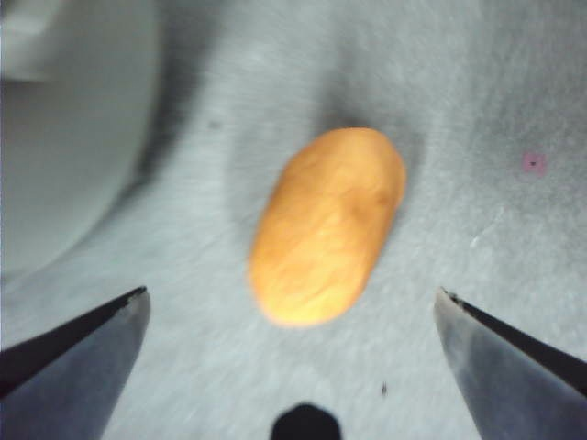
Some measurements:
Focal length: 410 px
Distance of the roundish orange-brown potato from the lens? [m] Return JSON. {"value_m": 0.162}
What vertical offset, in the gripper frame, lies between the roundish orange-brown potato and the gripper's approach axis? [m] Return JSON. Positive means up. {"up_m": 0.013}
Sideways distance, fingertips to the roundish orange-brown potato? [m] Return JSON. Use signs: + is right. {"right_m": 0.011}
